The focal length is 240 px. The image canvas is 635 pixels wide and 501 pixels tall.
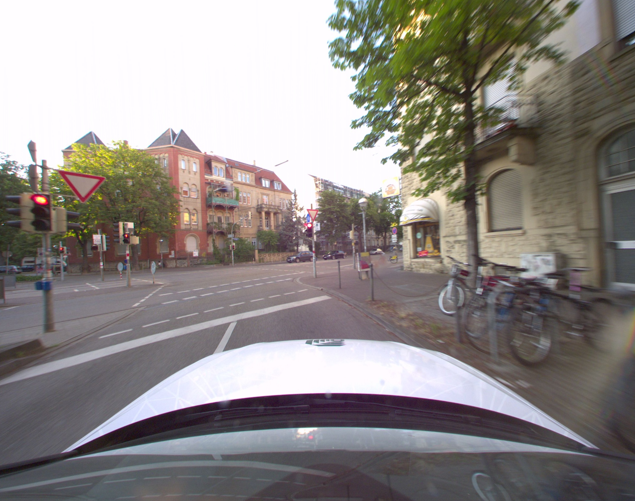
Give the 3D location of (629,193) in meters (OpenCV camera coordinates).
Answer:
(7.19, -1.29, 5.34)

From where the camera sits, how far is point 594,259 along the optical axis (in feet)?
18.4

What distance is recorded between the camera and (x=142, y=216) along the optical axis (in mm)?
27615

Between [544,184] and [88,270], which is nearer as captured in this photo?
[544,184]

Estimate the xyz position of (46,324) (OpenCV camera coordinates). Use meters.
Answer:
(-6.93, 1.86, 6.24)

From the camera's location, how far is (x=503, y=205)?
26.0 ft

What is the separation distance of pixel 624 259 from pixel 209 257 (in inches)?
1459

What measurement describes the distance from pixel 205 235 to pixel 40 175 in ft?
107

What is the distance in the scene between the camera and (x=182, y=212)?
34137 mm

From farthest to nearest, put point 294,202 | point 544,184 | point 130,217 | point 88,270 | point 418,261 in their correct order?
point 294,202
point 88,270
point 130,217
point 418,261
point 544,184

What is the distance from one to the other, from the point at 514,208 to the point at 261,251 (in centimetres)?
3787

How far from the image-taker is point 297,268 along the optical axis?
2110 centimetres

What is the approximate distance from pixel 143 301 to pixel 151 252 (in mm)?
30641

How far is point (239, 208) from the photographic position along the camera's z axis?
4121 cm

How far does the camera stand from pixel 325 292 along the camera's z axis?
8680mm

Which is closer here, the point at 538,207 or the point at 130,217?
the point at 538,207

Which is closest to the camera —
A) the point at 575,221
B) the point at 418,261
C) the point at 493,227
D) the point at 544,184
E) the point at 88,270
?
the point at 575,221

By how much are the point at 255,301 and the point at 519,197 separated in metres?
8.99

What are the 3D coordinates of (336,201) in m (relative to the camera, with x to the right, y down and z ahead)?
(3.54, -8.88, 43.74)

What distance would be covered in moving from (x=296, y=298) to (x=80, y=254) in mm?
41833

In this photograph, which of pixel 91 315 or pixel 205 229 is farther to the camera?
pixel 205 229

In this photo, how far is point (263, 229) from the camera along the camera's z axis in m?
42.7

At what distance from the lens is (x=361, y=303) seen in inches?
247
